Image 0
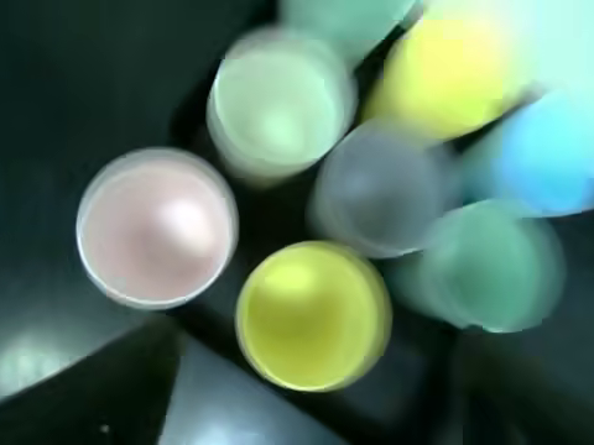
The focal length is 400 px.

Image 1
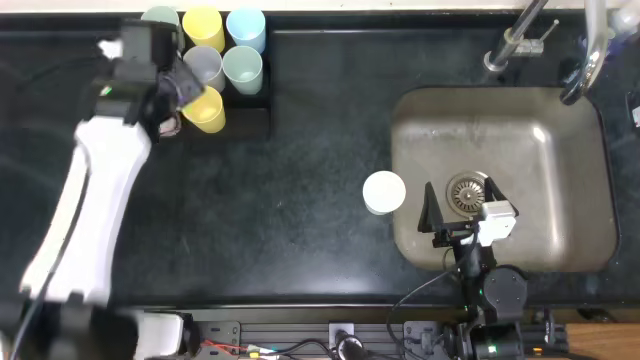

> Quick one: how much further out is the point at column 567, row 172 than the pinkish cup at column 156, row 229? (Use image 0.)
6.5 centimeters
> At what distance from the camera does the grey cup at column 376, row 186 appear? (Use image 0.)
24.3 centimeters
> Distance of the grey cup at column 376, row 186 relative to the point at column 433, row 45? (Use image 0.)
10.9 centimeters
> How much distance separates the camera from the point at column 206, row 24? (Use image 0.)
32.6 centimeters
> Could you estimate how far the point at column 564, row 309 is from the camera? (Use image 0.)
35.0 centimeters
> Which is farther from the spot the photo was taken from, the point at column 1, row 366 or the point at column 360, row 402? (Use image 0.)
the point at column 360, row 402
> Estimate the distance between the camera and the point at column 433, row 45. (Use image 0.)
26.7 centimeters
